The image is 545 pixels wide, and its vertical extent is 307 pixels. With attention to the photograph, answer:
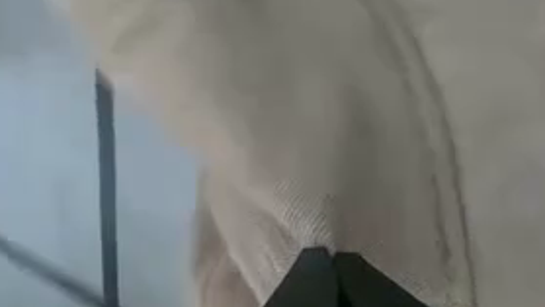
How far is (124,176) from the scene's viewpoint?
1.75 metres

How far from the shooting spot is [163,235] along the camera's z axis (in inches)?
68.27

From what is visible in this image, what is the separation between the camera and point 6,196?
82.86 inches

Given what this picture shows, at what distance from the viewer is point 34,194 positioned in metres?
2.01

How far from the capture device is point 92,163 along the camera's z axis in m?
1.81

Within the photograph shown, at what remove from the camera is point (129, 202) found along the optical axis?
1.76 metres

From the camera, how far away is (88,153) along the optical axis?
1800mm

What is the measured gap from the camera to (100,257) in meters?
1.91

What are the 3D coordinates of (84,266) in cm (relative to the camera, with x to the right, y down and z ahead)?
(-59.1, 35.7, 197.3)

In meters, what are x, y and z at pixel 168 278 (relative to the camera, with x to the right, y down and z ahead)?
(-0.293, 0.353, 1.774)

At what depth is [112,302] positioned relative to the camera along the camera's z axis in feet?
6.38
